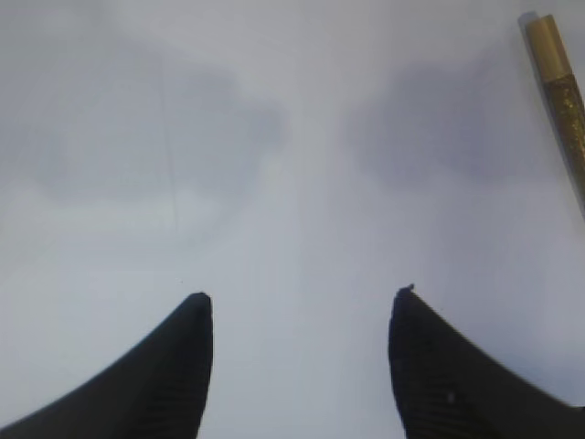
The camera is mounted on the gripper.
Estimate the camera's range to the spot at 151,408. Answer in cm.
=> 7.3 cm.
camera to the spot at 15,389 distance pls
Answer in cm.
=> 23.5 cm.
If I'm looking through this camera, how far away is the spot at 34,322 in cm?
=> 23.1 cm.
Check: the spot at 371,106 nearer than 34 cm to camera?
=> Yes.
What is the depth value of the spot at 272,203 in cm?
=> 23.4 cm.
